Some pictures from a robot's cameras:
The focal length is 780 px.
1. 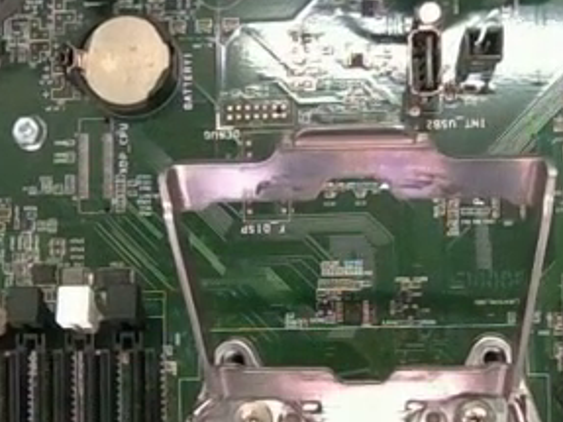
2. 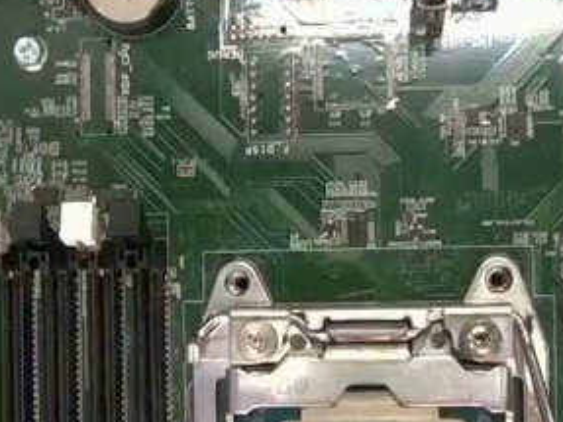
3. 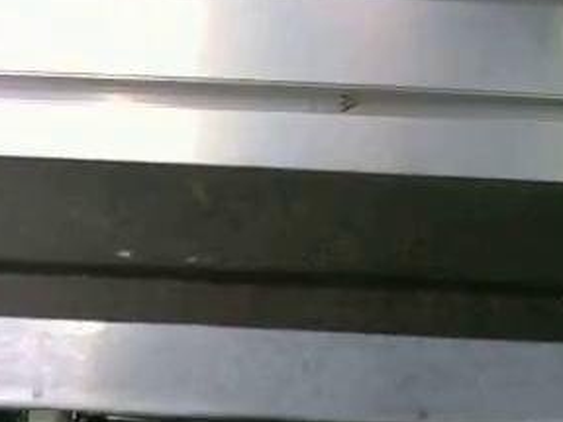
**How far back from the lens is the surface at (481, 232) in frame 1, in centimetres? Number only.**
16.6

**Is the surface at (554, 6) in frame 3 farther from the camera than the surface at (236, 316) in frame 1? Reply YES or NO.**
YES

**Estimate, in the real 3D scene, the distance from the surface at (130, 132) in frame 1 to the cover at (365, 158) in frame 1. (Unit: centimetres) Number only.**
5.3

